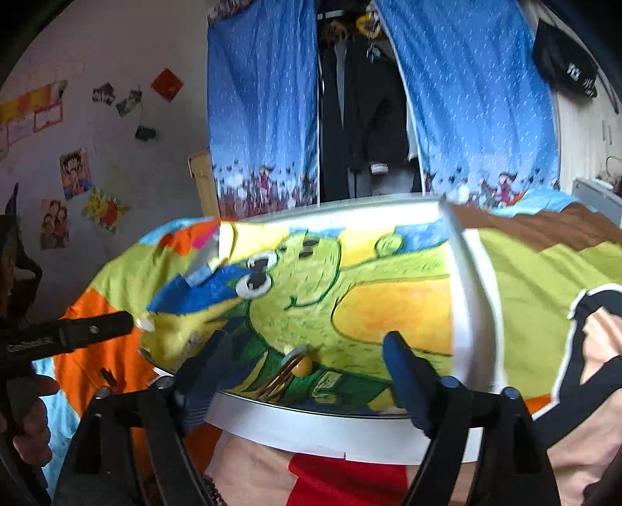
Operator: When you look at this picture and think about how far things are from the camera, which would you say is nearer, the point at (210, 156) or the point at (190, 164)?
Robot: the point at (210, 156)
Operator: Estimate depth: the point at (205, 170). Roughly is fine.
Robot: 1.38 meters
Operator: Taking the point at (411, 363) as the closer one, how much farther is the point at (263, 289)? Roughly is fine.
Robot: 0.20 meters
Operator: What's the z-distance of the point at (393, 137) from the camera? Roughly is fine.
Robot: 0.84 meters
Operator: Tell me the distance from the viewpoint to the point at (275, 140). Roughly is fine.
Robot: 0.94 meters
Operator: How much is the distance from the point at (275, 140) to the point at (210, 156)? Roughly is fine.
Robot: 0.38 meters
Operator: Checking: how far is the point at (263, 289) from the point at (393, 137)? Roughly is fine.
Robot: 0.90 meters
